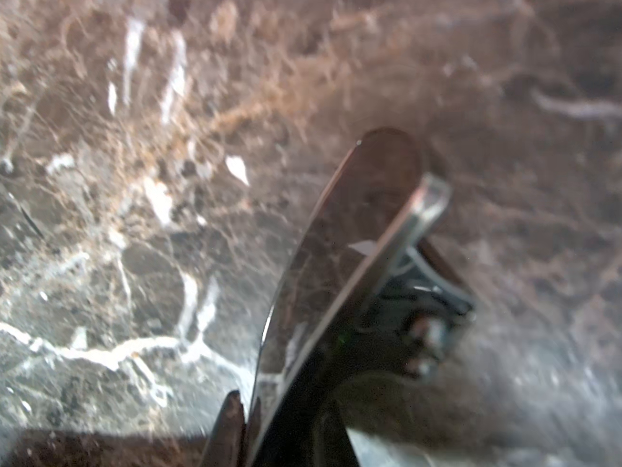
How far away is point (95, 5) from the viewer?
9.0cm

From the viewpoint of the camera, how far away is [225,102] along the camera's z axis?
3.41 inches

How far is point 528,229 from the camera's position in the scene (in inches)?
2.99

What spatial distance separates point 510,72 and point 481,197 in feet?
0.08

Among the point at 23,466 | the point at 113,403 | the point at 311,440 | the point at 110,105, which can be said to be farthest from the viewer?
the point at 23,466

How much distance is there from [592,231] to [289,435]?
0.07 metres

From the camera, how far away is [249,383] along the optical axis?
0.344 ft

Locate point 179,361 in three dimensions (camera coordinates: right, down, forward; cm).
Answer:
(-4.8, 4.2, 11.2)

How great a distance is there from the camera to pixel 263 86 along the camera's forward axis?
83 mm

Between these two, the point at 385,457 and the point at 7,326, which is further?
the point at 7,326

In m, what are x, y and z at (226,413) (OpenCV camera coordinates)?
(-0.018, 0.035, 0.067)

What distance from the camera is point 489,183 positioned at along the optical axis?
2.98 inches

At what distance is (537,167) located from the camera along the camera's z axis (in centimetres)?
7.3

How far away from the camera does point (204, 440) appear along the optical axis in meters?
0.12

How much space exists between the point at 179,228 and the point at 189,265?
12 millimetres

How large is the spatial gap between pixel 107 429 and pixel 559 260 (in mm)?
167

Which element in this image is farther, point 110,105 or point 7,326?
point 7,326

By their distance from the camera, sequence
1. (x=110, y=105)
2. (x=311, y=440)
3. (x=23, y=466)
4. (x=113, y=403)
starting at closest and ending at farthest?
(x=311, y=440), (x=110, y=105), (x=113, y=403), (x=23, y=466)

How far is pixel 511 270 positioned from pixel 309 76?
0.208ft

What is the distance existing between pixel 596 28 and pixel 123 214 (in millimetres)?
128

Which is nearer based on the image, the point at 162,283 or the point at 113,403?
the point at 162,283

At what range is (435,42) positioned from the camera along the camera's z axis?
7.2 centimetres

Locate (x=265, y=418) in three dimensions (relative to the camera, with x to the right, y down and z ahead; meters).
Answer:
(-0.010, 0.035, 0.066)
